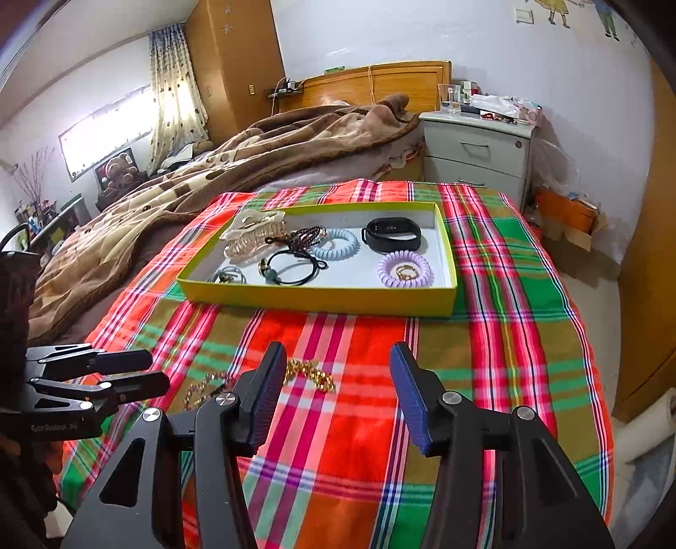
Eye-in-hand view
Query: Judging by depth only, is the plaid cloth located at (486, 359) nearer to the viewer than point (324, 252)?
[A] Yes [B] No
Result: A
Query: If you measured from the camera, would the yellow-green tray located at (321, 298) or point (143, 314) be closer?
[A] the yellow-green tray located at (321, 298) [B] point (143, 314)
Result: A
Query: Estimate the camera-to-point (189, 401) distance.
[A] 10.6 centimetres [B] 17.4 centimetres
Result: B
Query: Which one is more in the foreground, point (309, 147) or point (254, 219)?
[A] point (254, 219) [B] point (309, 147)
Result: A
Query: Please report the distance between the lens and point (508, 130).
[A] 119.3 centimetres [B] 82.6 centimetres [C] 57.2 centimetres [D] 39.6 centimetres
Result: C
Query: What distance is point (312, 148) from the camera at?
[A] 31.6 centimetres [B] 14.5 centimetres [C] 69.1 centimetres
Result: C
